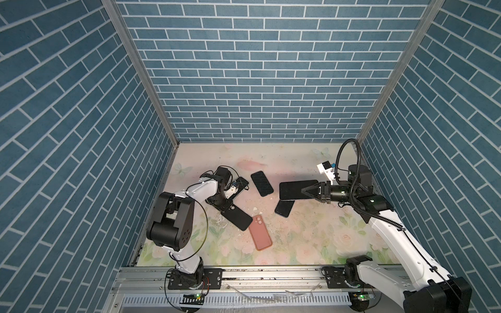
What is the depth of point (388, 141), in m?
0.99
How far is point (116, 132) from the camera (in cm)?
75.1
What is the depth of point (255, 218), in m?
0.91
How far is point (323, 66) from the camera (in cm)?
89.9
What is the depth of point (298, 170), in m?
1.10
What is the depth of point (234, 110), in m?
1.09
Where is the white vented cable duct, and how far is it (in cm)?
(329, 299), 71.4 cm
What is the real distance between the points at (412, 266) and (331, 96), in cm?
82.6
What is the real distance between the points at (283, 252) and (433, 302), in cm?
52.1
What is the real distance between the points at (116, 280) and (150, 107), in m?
0.79
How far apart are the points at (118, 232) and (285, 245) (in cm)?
67.8
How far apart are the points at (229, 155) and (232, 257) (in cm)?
57.3
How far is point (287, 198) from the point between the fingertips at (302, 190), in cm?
5.9
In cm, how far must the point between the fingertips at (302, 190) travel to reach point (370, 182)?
22.3
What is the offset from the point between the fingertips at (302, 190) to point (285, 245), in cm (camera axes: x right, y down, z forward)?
-4.5, 26.1, 13.1
